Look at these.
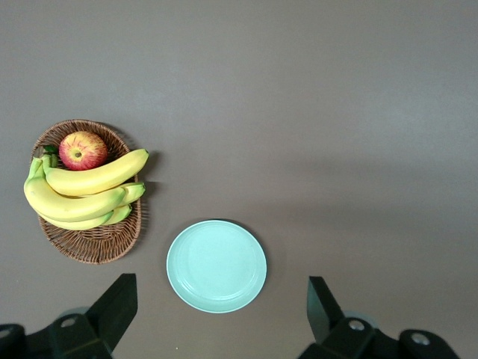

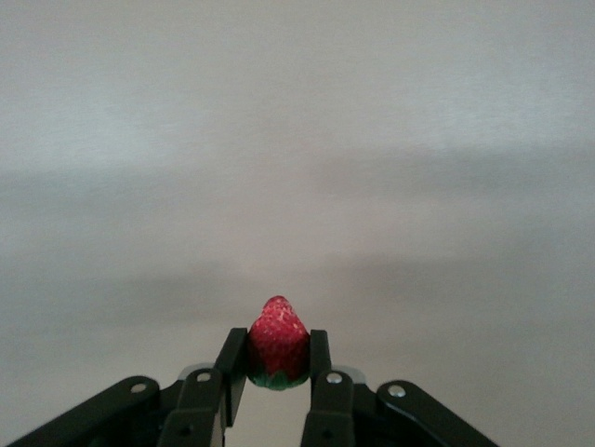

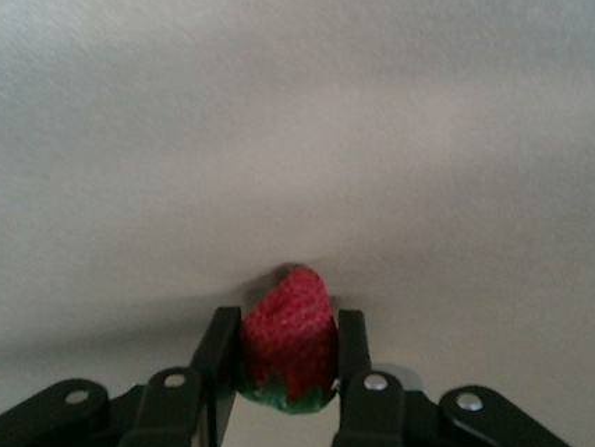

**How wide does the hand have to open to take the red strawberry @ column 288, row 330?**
~2.6 cm

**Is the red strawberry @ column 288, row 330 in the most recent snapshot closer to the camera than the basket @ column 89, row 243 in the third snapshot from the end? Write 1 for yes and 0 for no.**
1

